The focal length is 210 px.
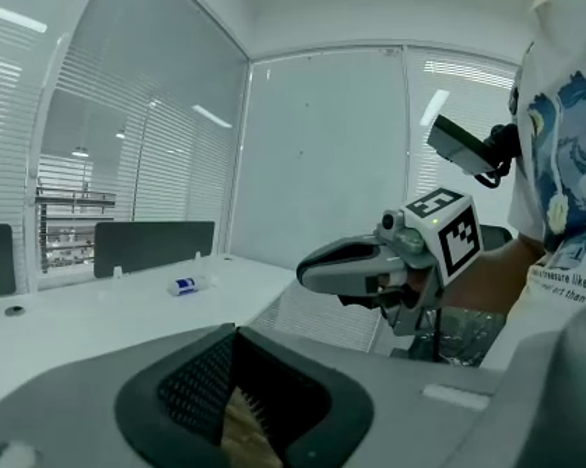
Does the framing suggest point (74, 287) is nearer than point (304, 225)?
Yes

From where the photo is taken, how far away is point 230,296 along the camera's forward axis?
827 mm

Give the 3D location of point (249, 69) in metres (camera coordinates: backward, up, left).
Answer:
(-1.381, 1.305, 0.271)

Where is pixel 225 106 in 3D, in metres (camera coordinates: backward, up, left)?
(-1.237, 0.868, 0.415)

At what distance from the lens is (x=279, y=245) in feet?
4.669

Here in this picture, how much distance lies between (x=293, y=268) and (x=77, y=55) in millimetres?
1556

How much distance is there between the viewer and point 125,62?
532 mm

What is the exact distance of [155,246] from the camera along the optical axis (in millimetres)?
868

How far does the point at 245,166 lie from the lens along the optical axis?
1.455 m

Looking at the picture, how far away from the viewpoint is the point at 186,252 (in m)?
1.085

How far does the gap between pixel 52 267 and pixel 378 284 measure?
933 millimetres

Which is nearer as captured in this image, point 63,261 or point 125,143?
point 63,261

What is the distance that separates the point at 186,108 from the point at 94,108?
517mm

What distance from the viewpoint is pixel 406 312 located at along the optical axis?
0.256 metres

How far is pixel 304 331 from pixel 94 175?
1.490 metres

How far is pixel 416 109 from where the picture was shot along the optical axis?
115.1 centimetres

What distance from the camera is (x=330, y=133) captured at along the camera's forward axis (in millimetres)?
1288

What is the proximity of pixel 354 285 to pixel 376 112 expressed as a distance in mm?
1346

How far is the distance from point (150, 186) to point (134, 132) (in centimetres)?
26.2

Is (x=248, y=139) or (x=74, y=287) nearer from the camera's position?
(x=74, y=287)

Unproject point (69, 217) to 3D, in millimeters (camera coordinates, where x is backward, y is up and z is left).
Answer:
(-477, 53, 773)

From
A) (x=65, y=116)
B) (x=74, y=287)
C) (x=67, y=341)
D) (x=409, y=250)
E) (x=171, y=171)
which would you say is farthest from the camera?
(x=171, y=171)

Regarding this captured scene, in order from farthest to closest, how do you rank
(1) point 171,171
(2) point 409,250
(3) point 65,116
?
(1) point 171,171, (3) point 65,116, (2) point 409,250
